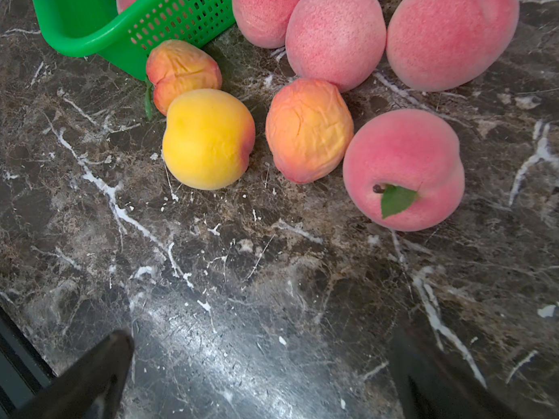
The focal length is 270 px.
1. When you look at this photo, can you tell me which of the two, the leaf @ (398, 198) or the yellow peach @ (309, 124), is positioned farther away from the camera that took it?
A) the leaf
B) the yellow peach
B)
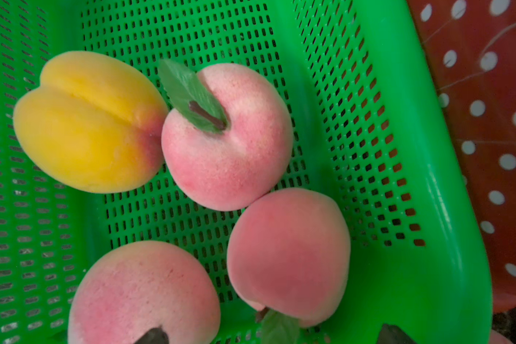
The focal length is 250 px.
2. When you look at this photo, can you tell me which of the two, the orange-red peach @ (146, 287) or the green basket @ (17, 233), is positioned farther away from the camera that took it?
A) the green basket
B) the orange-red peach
A)
